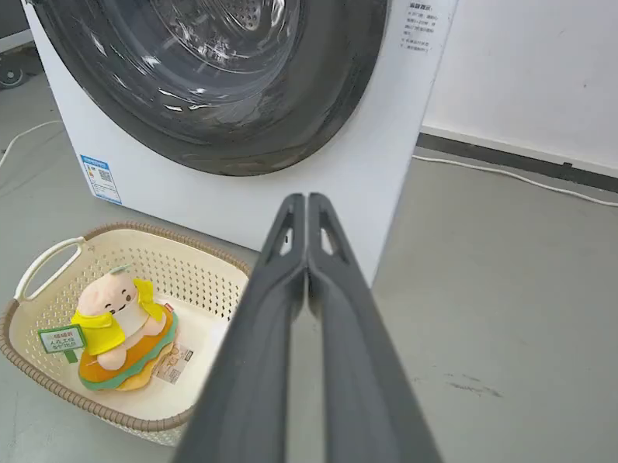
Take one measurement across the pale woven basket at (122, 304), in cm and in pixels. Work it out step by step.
Physical size ≈ 25.4 cm
Edges: (78, 406), (157, 227)
Apparent size = √((157 − 78)² + (406 − 227)²) = 196 px
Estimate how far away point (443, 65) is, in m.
0.912
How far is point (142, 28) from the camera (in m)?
0.553
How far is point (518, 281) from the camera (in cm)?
72.3
